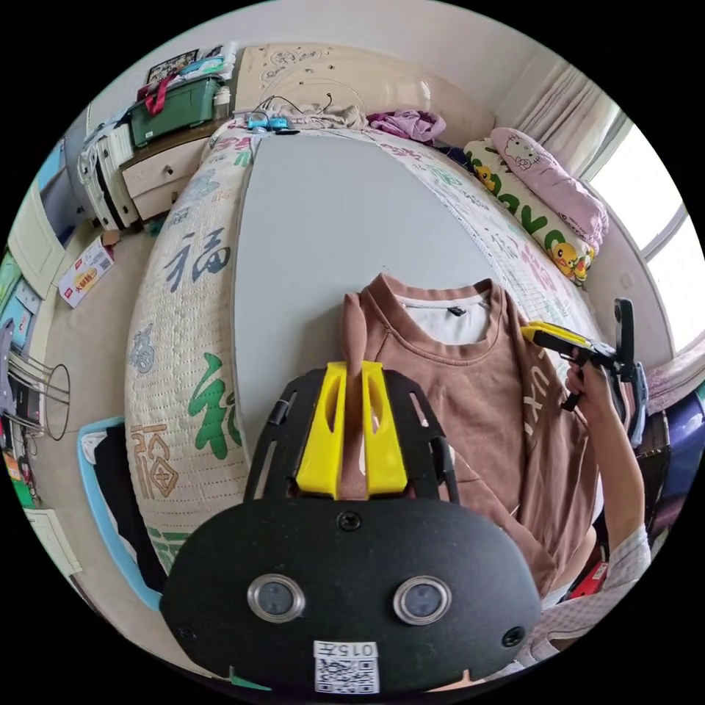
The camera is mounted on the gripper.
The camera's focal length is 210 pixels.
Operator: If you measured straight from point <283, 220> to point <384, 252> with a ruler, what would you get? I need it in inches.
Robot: 6.4
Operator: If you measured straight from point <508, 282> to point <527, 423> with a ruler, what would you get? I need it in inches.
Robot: 12.7
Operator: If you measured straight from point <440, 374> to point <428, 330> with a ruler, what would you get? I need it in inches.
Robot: 2.3
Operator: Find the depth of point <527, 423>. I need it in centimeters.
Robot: 22.8
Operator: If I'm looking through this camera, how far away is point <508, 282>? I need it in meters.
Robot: 0.374
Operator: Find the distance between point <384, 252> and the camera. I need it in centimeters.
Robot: 28.4
